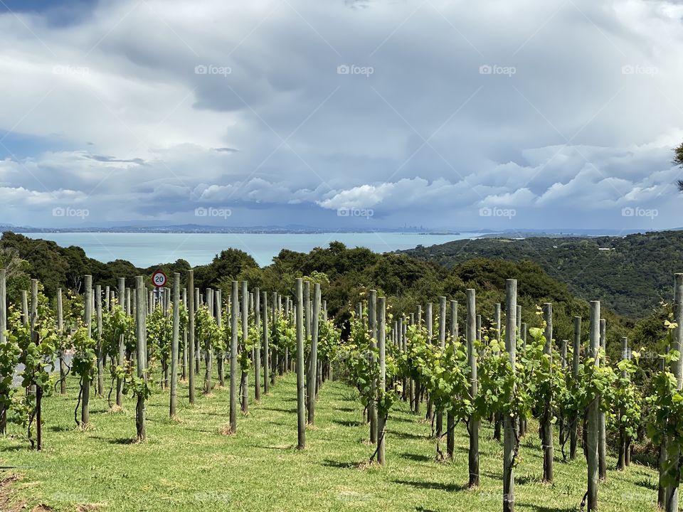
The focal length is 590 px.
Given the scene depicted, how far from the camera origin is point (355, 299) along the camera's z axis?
4538cm

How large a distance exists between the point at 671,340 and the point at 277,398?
1536 centimetres

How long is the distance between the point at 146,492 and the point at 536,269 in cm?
4633

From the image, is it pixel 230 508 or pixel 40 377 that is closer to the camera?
pixel 230 508

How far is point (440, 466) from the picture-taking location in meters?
11.9

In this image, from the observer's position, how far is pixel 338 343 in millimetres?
28625

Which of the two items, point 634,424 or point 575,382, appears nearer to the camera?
point 575,382

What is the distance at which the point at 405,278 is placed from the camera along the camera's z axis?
57.5 m

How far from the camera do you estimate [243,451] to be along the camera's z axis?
12.4m

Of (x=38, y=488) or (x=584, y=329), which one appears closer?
(x=38, y=488)

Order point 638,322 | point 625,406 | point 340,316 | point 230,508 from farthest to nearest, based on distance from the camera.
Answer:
1. point 340,316
2. point 638,322
3. point 625,406
4. point 230,508

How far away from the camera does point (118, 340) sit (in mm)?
15609

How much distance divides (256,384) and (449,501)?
10.7m

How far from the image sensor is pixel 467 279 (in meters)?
53.5

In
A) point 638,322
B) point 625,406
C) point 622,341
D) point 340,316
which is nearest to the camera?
point 625,406

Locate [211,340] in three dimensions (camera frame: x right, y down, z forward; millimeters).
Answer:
(-4555, 2958, 20766)

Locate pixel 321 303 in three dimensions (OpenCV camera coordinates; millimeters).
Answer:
(-1229, 2972, 37188)

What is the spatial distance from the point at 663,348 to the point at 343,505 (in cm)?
590

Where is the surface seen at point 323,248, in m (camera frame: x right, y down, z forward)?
(-1.90, -0.78, 61.91)

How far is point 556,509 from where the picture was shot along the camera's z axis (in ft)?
30.5

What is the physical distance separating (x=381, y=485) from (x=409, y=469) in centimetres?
152

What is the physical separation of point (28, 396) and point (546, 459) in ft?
32.6

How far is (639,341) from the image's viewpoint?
30125mm
